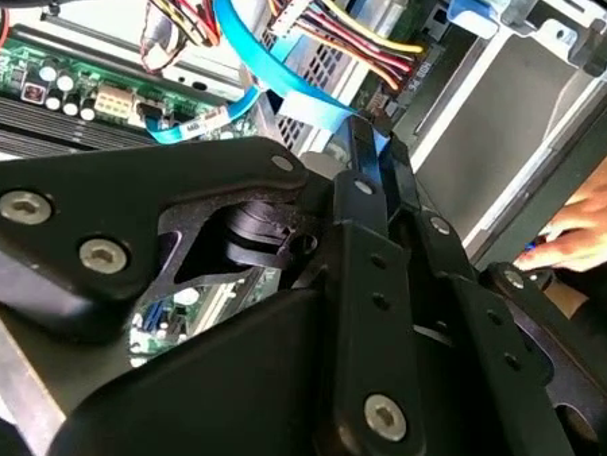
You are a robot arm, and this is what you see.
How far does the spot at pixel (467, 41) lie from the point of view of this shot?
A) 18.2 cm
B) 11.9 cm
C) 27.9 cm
A) 18.2 cm
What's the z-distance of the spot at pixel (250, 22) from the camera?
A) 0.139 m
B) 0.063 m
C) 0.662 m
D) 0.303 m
D) 0.303 m
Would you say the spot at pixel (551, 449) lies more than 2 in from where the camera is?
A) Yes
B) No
A) Yes
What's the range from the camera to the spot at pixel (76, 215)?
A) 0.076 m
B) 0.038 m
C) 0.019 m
A) 0.076 m
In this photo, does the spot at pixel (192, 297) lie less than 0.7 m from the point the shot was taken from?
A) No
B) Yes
B) Yes
